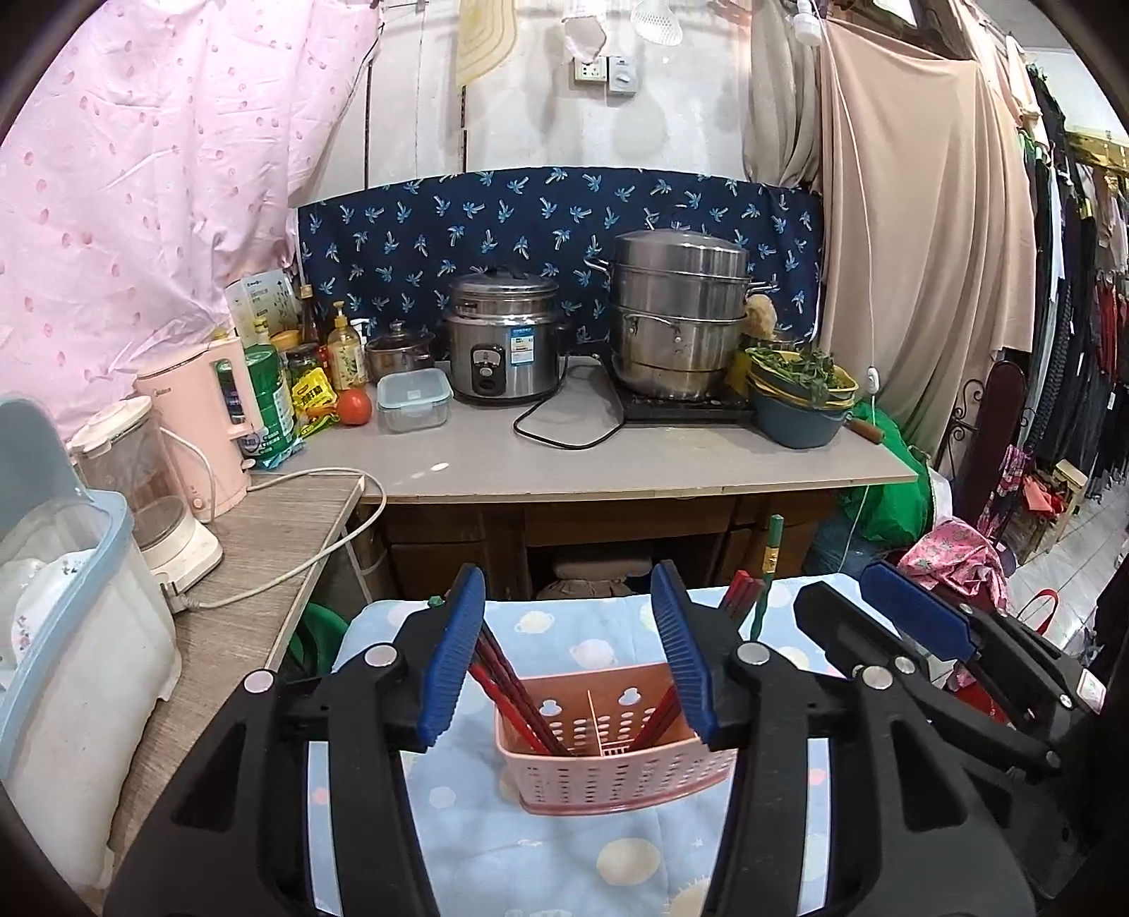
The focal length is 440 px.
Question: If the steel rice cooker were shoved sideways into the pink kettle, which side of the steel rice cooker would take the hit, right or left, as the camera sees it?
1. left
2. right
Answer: 1

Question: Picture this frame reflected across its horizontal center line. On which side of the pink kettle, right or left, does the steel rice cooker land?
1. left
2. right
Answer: 2

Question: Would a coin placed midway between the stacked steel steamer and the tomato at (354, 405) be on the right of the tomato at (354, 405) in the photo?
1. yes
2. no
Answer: 1

